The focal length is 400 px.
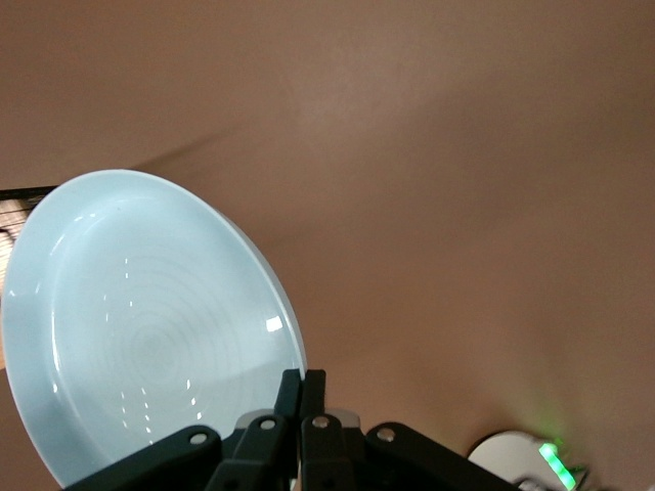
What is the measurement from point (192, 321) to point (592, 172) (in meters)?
0.636

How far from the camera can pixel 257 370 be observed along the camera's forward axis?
169 millimetres

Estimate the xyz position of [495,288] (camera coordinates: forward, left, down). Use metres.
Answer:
(0.624, -0.262, 0.066)

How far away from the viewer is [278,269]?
58.5 cm

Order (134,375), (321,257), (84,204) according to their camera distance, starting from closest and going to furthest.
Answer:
(84,204) < (134,375) < (321,257)

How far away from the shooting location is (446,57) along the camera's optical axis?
1.767 feet

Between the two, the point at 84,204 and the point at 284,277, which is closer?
the point at 84,204

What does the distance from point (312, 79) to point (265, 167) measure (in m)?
0.134

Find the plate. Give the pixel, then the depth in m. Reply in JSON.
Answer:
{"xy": [144, 328], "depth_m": 0.187}

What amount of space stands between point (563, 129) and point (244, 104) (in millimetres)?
460

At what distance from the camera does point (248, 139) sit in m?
0.540

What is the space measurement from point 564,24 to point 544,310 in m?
0.424

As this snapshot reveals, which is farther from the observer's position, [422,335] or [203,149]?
[422,335]

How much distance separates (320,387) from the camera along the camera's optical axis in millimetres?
143

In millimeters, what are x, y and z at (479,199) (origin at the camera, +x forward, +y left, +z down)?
(588, -222, -70)

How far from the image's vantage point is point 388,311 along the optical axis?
2.021ft

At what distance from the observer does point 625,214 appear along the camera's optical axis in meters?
0.615

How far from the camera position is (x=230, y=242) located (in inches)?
6.29
